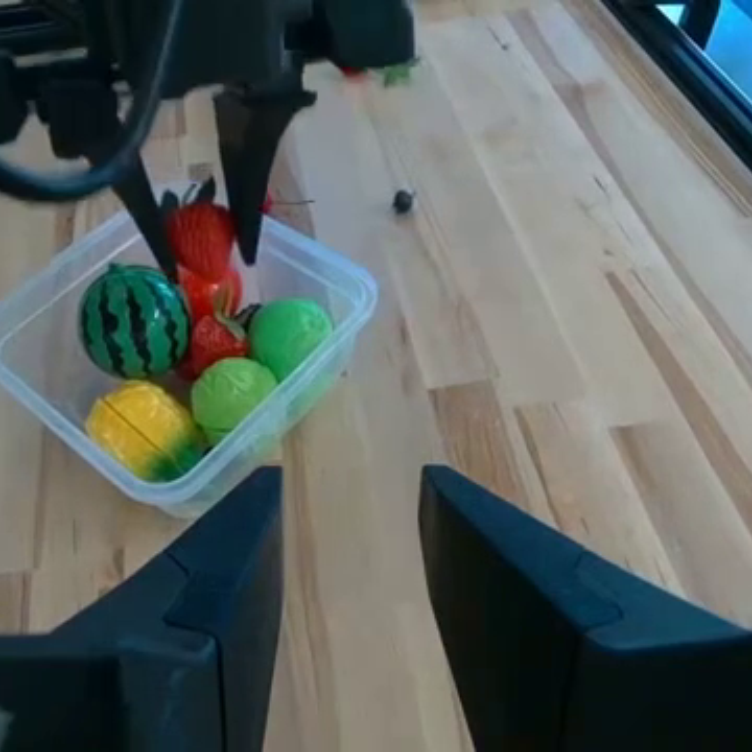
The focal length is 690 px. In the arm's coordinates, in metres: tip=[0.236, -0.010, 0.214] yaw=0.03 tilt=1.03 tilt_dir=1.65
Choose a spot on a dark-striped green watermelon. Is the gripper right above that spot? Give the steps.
Dark-striped green watermelon: at (132, 306)
Where the gripper would land: below the picture
Offset right in the picture ≈ -0.115 m
Offset up in the picture ≈ 0.206 m
Picture right, in the arm's axes = (cos(yaw), sin(yaw)) = (cos(0.03), sin(0.03)) = (1.000, 0.030)
Picture up, in the arm's axes = (-sin(yaw), cos(yaw)) = (-0.030, 1.000)
Move = offset right × picture right + offset up × picture up = -0.115 × (1.000, 0.030) + 0.206 × (-0.030, 1.000) = (-0.121, 0.203) m
New position = tip + move = (0.236, -0.010) + (-0.121, 0.203) = (0.115, 0.193) m
Distance to move = √((-0.121)² + 0.203²) = 0.236 m
Lined up (within 0.02 m)? 0.236 ≥ 0.02, so no
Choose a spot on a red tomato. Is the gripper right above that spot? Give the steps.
Red tomato: at (203, 291)
Where the gripper would land: below the picture
Offset right in the picture ≈ -0.078 m
Offset up in the picture ≈ 0.215 m
Picture right, in the arm's axes = (cos(yaw), sin(yaw)) = (cos(0.03), sin(0.03)) = (1.000, 0.030)
Picture up, in the arm's axes = (-sin(yaw), cos(yaw)) = (-0.030, 1.000)
Move = offset right × picture right + offset up × picture up = -0.078 × (1.000, 0.030) + 0.215 × (-0.030, 1.000) = (-0.084, 0.213) m
New position = tip + move = (0.236, -0.010) + (-0.084, 0.213) = (0.152, 0.203) m
Distance to move = √((-0.084)² + 0.213²) = 0.229 m
Lined up (within 0.02 m)? 0.229 ≥ 0.02, so no
